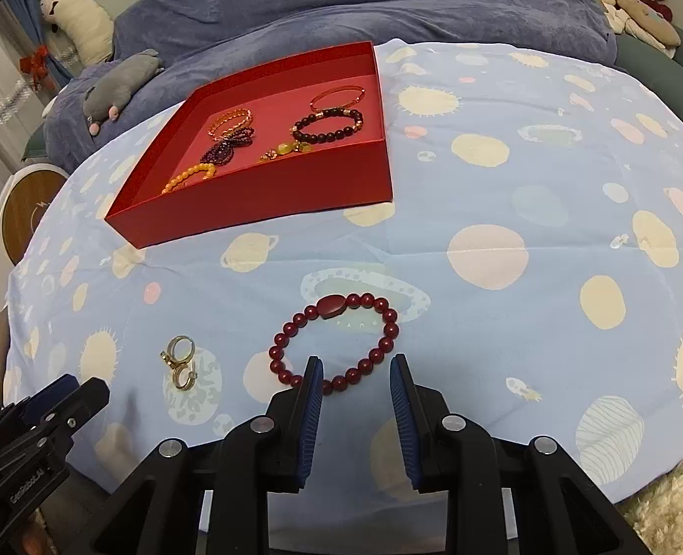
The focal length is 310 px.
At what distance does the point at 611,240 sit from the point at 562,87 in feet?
0.83

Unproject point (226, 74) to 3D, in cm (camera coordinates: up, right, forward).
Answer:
(62.6, -36.0, 74.6)

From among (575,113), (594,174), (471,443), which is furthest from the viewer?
(575,113)

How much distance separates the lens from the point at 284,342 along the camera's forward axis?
6.45 inches

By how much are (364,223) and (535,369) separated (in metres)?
0.13

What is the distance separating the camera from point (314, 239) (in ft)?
0.65

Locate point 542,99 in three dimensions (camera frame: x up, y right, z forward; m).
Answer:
(0.199, 0.215, 0.241)

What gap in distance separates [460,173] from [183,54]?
1512mm

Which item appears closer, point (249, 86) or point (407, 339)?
point (407, 339)

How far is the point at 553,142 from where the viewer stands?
20.2 cm

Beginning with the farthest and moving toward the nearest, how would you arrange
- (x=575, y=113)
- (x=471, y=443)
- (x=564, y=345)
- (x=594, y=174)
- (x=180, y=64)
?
(x=180, y=64), (x=575, y=113), (x=594, y=174), (x=564, y=345), (x=471, y=443)

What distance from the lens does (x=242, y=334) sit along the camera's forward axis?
175 mm

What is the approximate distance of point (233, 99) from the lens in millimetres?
346

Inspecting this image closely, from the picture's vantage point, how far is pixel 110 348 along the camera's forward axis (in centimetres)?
19.6

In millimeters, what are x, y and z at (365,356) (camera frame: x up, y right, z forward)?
(-40, 12, 151)

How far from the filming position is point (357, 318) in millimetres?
163

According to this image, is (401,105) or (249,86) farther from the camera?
(249,86)

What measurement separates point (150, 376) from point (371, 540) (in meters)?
0.17

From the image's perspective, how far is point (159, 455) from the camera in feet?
0.20

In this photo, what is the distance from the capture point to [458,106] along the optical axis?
9.78 inches

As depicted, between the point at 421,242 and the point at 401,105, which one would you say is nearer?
the point at 421,242

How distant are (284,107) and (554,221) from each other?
11.82 inches

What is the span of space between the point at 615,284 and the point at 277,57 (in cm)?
94.5
